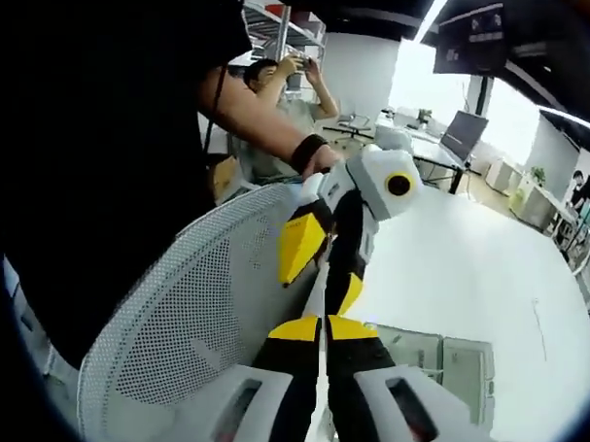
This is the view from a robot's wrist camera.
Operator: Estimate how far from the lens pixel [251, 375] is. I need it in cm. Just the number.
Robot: 5.2
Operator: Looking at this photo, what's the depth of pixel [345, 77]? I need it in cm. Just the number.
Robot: 371.3
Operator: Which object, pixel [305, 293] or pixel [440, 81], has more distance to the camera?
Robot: pixel [440, 81]
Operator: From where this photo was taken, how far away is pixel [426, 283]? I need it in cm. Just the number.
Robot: 31.7
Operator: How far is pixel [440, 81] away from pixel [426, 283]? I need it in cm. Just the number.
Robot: 482.1
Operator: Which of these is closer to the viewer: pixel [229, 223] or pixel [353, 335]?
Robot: pixel [353, 335]
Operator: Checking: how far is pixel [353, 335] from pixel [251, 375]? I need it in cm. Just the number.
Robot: 5.1
